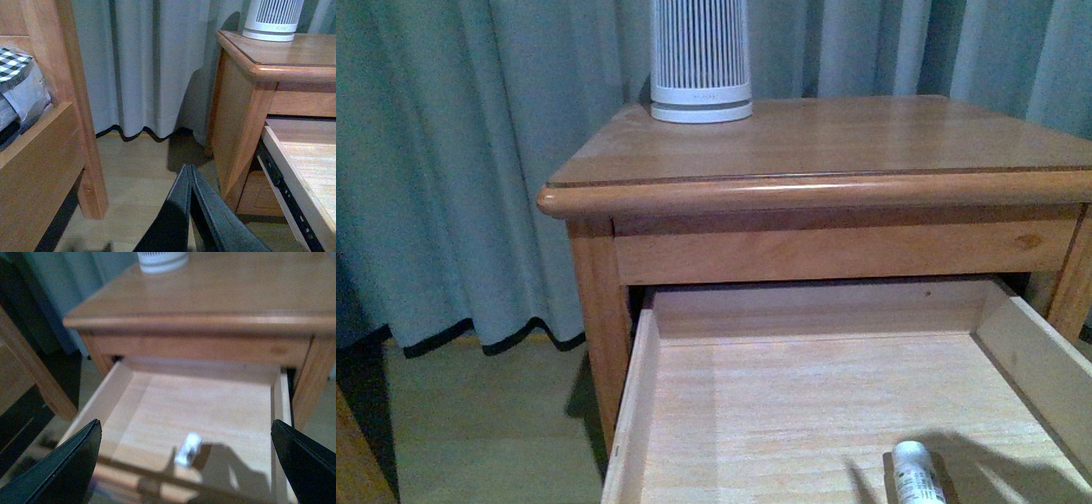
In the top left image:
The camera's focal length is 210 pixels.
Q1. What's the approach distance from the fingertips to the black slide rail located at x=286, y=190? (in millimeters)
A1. 134 mm.

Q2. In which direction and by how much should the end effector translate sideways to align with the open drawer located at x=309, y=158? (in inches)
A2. 9.1 in right.

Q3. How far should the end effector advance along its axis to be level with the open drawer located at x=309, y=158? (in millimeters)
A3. 200 mm.

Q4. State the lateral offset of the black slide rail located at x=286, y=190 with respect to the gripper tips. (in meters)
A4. 0.159 m right.

